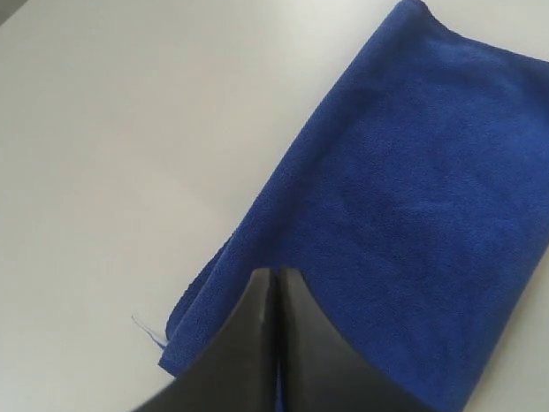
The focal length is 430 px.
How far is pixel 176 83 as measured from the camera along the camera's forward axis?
0.358 m

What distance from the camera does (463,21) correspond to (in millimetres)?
333

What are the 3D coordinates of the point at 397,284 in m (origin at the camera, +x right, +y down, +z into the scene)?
(0.076, 0.048, 0.275)

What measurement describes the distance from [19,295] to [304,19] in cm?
30.5

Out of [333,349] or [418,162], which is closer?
[333,349]

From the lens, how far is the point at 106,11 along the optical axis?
397 millimetres

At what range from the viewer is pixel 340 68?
1.104ft

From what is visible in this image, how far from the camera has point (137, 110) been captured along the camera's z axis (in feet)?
1.163

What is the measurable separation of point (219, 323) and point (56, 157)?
0.201 metres

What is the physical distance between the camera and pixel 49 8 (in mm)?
409

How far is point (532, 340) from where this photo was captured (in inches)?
10.08

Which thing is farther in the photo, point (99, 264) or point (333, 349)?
point (99, 264)

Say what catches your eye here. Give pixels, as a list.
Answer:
- small loose thread (147, 330)

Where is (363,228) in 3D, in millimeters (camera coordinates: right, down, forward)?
(59, 15, 289)

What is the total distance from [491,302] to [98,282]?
0.255m

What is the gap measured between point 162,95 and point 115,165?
7.0 centimetres

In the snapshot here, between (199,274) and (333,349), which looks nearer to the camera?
(333,349)

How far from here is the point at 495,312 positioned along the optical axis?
0.258m
